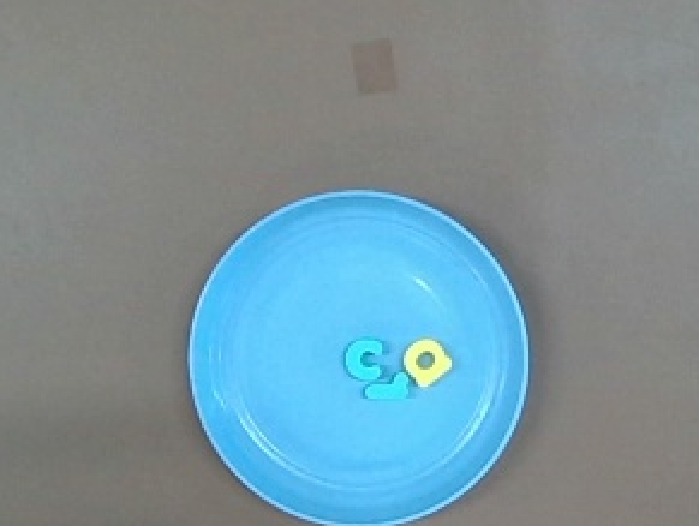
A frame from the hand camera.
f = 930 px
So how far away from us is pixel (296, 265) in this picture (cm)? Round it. 55 cm
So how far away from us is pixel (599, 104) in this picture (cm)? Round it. 55 cm
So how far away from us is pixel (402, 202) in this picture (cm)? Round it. 53 cm
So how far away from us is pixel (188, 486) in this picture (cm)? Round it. 57 cm
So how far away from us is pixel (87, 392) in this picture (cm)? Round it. 57 cm
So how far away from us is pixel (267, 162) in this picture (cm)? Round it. 56 cm
